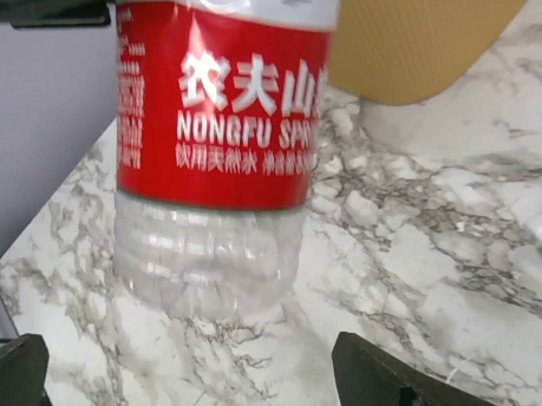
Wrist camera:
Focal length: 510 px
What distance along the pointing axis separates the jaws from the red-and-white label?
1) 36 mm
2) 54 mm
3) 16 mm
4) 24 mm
2
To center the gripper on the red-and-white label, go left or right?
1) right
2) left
1
